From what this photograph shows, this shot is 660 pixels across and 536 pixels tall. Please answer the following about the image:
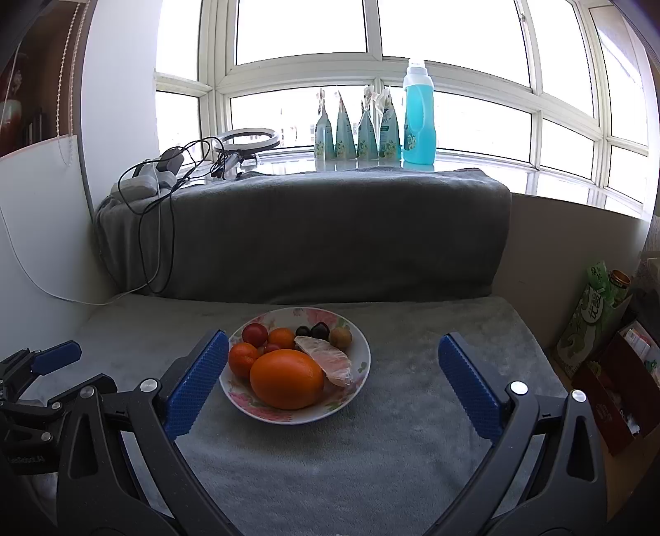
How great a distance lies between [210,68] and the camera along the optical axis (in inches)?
31.63

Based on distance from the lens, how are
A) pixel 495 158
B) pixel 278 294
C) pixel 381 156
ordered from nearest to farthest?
1. pixel 278 294
2. pixel 381 156
3. pixel 495 158

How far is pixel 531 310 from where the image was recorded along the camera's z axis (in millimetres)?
449

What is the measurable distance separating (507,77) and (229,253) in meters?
1.470

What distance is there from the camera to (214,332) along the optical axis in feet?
0.327

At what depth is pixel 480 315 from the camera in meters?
0.349

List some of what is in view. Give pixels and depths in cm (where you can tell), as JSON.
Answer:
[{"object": "brownish-green round fruit", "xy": [340, 337], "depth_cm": 28.9}, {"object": "peeled citrus segment", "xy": [330, 360], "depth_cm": 26.2}, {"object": "blue detergent bottle", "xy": [419, 120], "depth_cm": 56.3}, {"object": "green carton", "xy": [594, 313]}, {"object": "grey-covered backrest", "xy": [338, 231], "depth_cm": 37.8}]

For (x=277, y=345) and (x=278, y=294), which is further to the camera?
(x=278, y=294)

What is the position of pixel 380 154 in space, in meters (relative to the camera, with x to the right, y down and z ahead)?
(0.145, -0.309, 0.692)

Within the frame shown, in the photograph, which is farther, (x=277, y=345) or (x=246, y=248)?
(x=246, y=248)

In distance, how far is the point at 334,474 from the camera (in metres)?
0.170

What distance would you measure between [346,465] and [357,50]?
4.174 feet

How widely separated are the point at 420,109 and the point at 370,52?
1.828 feet

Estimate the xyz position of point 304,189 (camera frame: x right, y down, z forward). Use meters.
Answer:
(-0.038, -0.101, 0.354)

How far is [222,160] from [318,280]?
17.30 inches

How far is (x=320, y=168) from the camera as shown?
2.348 ft

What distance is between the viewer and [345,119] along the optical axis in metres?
0.646

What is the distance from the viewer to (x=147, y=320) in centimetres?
36.7
